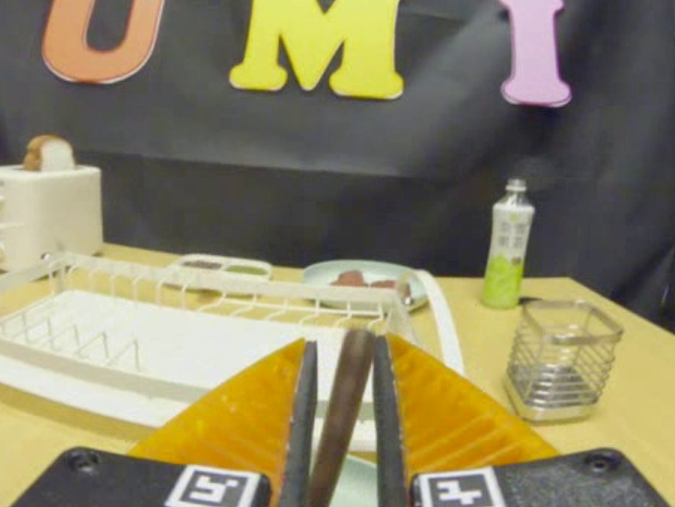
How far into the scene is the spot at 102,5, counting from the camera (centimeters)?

77.7 centimeters

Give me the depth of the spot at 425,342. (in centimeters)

54.3 centimeters

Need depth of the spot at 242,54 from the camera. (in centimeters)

84.2 centimeters

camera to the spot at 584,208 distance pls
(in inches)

37.0 inches

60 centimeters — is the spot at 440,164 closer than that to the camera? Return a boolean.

false

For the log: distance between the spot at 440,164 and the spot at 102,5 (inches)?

31.7 inches

